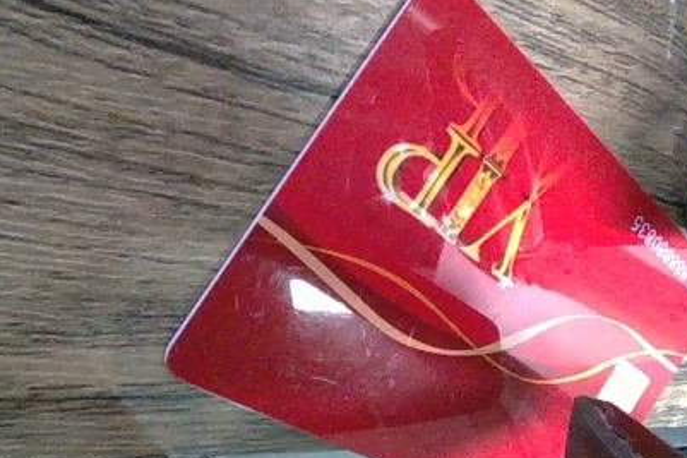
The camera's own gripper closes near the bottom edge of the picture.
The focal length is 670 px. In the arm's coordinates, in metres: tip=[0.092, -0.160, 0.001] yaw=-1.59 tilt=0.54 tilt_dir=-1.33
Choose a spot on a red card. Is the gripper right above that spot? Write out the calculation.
Red card: pixel (456, 268)
Spot straight below the gripper: (393, 442)
Offset right in the image ≈ 0.008 m
Offset up in the image ≈ 0.026 m
Image right, in the arm's axes = (cos(yaw), sin(yaw)) = (cos(-1.59), sin(-1.59)) = (-0.019, -1.000)
Image up, in the arm's axes = (-sin(yaw), cos(yaw)) = (1.000, -0.019)
Move = offset right × image right + offset up × image up = 0.008 × (-0.019, -1.000) + 0.026 × (1.000, -0.019) = (0.026, -0.008) m
Target = tip + move = (0.092, -0.160) + (0.026, -0.008) = (0.118, -0.168) m
Length of the move = √(0.026² + (-0.008)²) = 0.027 m
Lined up (within 0.02 m)? 0.027 ≥ 0.02, so no
